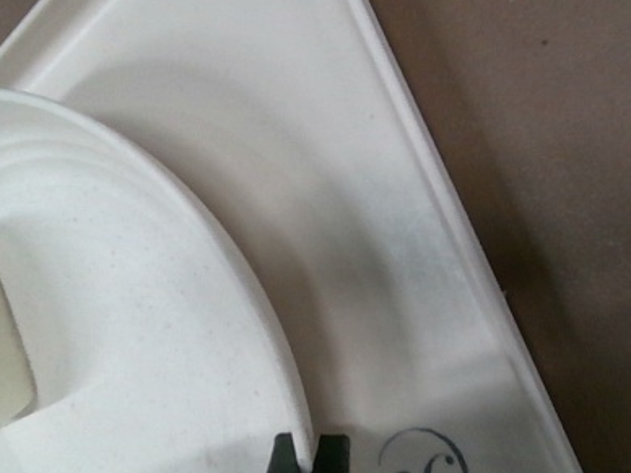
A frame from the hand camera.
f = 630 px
Q: The tray at (352, 220) is how far from the point at (366, 47)?
A: 4.3 centimeters.
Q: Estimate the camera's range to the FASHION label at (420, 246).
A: Not in this picture.
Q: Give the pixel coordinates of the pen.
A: Can't see any pen.
